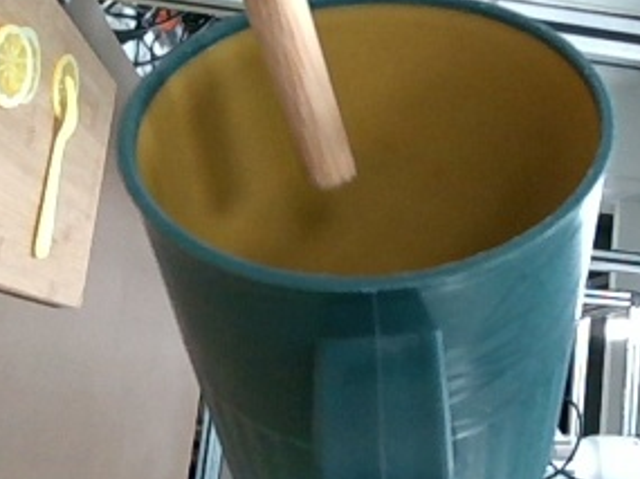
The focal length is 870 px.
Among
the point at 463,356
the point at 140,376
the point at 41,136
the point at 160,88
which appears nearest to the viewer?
the point at 463,356

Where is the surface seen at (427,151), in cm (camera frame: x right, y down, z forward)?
(2.4, -1.9, 18.6)

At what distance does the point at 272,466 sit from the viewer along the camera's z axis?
159mm

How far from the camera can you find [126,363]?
4.072 ft

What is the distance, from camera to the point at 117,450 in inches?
48.85

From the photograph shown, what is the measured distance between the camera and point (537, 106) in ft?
0.538

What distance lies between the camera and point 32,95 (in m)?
0.732

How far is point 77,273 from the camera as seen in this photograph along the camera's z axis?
91.6 centimetres

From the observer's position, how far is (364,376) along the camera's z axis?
0.391ft

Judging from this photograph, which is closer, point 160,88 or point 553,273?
point 553,273

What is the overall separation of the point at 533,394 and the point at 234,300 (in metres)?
0.057

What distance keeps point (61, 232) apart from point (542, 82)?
750 mm

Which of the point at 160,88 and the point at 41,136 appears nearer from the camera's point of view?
the point at 160,88

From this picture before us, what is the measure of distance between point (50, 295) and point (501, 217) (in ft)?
2.347

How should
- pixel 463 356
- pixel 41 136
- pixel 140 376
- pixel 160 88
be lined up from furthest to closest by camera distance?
1. pixel 140 376
2. pixel 41 136
3. pixel 160 88
4. pixel 463 356

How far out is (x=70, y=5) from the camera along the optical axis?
841mm

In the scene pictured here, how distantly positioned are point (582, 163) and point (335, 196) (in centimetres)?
6.1

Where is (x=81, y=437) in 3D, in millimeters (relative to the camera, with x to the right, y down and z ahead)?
(-268, 227, 1057)

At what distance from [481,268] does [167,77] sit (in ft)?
0.220

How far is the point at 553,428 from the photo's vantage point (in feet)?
0.567

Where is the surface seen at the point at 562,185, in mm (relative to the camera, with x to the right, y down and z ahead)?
(46, -10, 161)

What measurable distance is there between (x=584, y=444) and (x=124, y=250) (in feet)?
2.151
